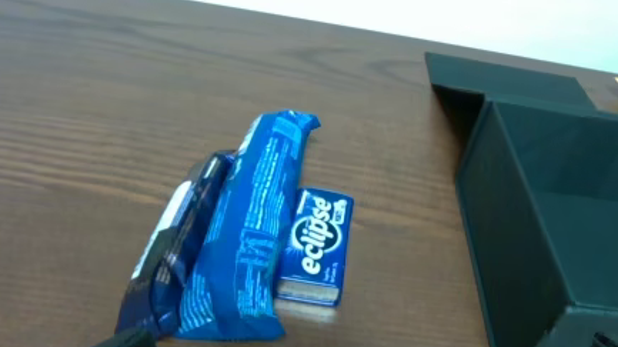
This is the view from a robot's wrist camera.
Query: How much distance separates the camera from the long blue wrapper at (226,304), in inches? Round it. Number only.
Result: 9
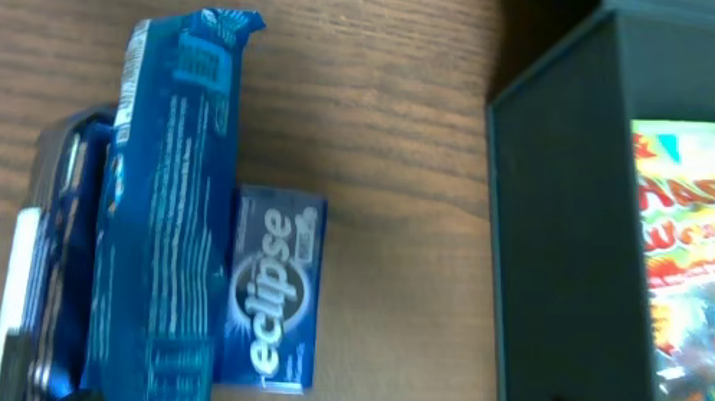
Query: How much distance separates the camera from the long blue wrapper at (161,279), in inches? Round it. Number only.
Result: 6
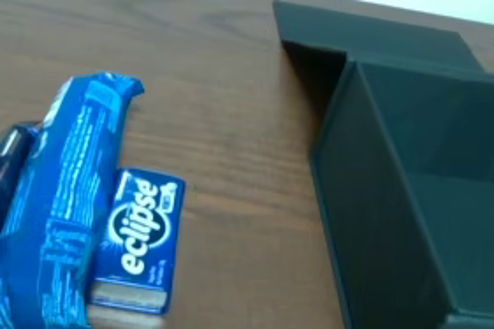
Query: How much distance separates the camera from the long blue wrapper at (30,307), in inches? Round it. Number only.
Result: 9
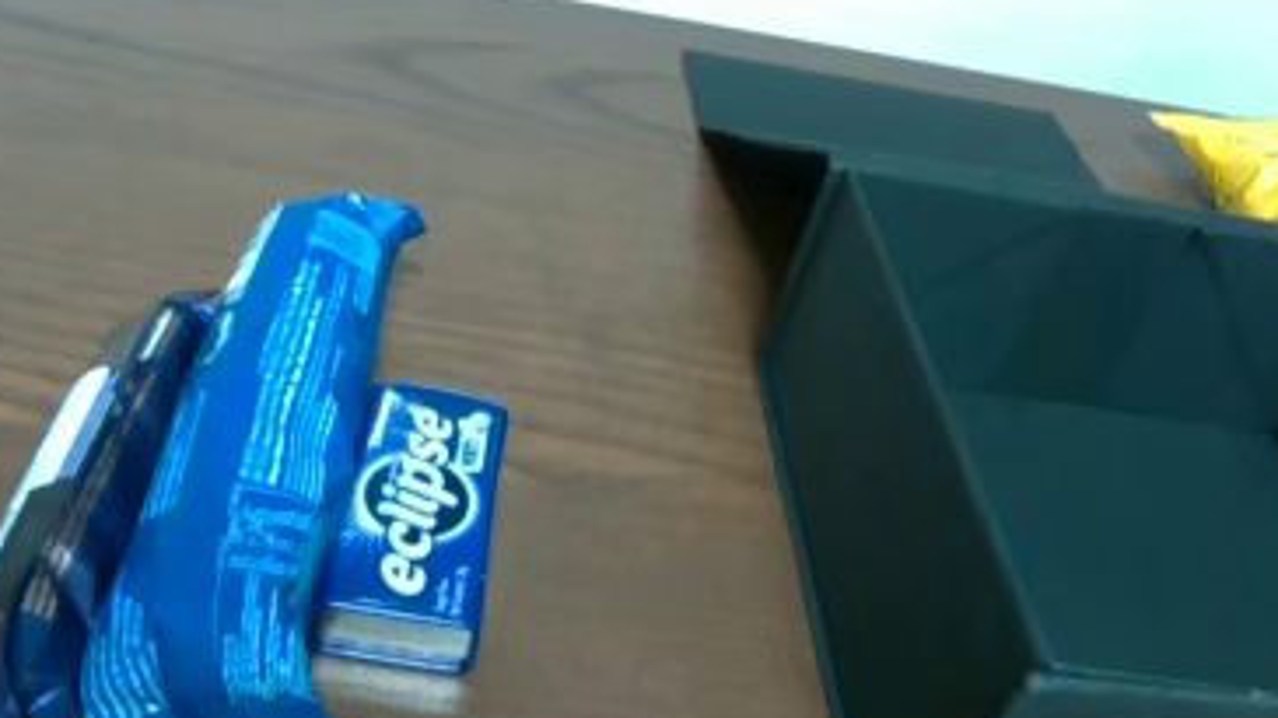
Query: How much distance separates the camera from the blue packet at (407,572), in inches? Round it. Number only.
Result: 11
